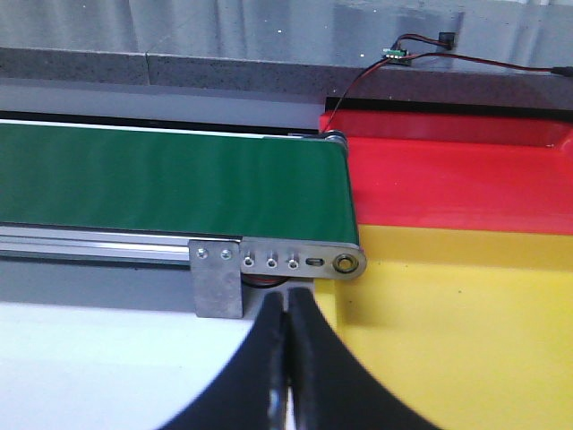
<question>Estimate how far from the lens the yellow tray @ 448,340 is. Give it in inches. A rough figure will do.</question>
<answer>12 inches.</answer>
<question>Is the metal bracket @ 219,278 nearer than 8.7 inches to the camera or not? Answer yes or no.</question>
<answer>No.</answer>
<question>Straight-line distance, the metal bracket @ 219,278 to the spot at pixel 171,336 in inches? A rough figure will do.</question>
<answer>2 inches.</answer>
<question>Checking: how far is the red tray @ 448,179 from my camera right now in inches? A rough figure will do.</question>
<answer>19 inches.</answer>
<question>The red tray @ 448,179 is how far from the yellow tray @ 448,340 in inches? A rough figure will do.</question>
<answer>9 inches.</answer>
